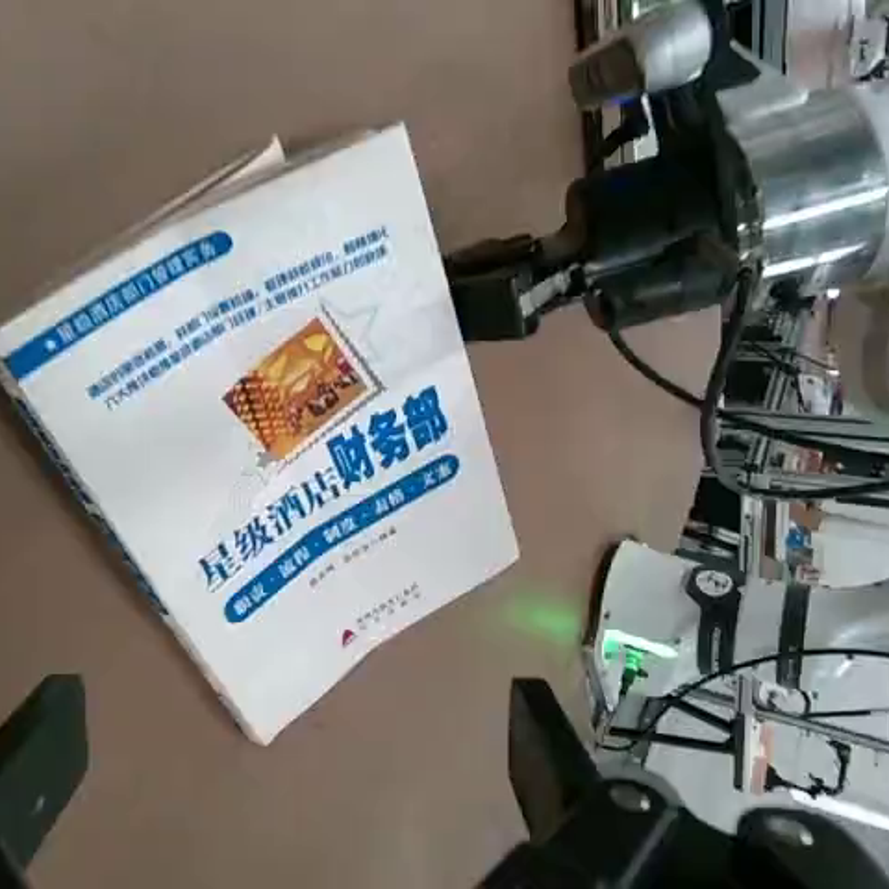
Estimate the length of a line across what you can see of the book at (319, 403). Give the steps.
Real size ≈ 16.8 cm
Edge pixels: (114, 543), (453, 314)
Apparent size = √((453 − 114)² + (543 − 314)²) = 409 px
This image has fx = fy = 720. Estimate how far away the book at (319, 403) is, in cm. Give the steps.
Depth = focal length × real size / apparent size = 720 × 16.8 / 409 = 29.6 cm
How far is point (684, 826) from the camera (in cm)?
9.3
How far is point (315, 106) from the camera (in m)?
0.344
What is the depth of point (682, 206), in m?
0.304
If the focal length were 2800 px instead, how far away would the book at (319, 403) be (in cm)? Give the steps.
Depth = focal length × real size / apparent size = 2800 × 16.8 / 409 = 115.0 cm
